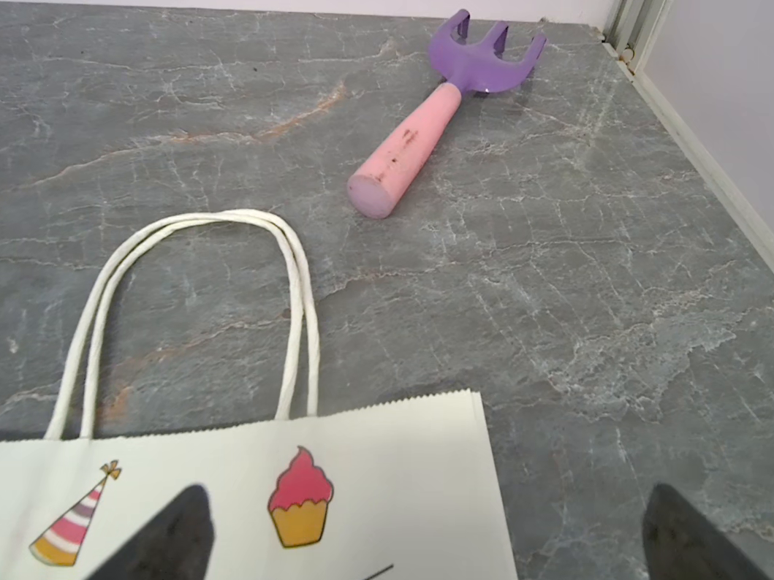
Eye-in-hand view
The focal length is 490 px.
To line up with the white twisted-paper handles near (212, 216), the gripper must shift left.
Measured from the camera, the white twisted-paper handles near (212, 216) is 9.5 inches away.
